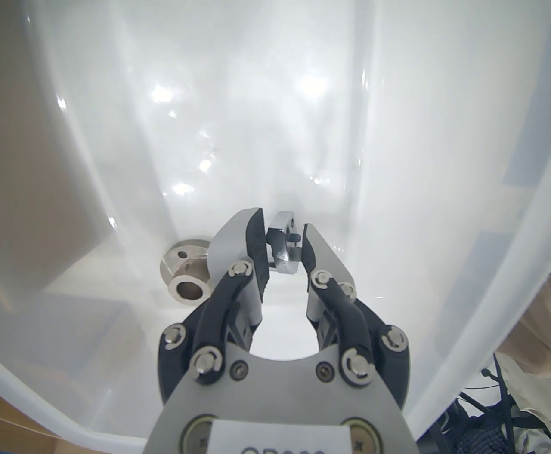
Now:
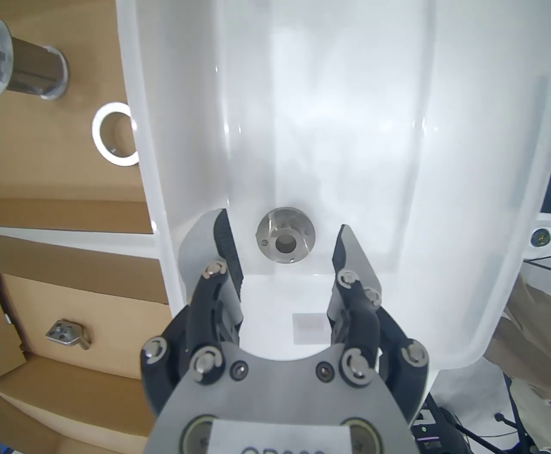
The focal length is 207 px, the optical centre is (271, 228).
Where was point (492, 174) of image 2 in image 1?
[471, 185]
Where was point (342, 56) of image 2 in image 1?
[219, 21]
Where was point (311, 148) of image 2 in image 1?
[203, 167]
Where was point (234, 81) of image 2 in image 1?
[70, 84]
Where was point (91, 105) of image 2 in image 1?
out of view
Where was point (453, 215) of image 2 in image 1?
[414, 238]
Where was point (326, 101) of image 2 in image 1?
[209, 98]
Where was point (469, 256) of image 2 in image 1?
[435, 282]
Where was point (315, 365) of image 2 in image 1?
on the gripper
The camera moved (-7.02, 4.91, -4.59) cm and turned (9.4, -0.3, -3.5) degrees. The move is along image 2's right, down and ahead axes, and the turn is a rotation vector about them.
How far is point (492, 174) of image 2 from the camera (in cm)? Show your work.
Same point in image 1: (471, 185)
Lens distortion: too large to triangulate
Estimated depth ≈ 17.0 cm
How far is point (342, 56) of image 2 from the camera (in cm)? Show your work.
Same point in image 1: (219, 21)
Lens distortion: too large to triangulate
Estimated depth ≈ 14.6 cm
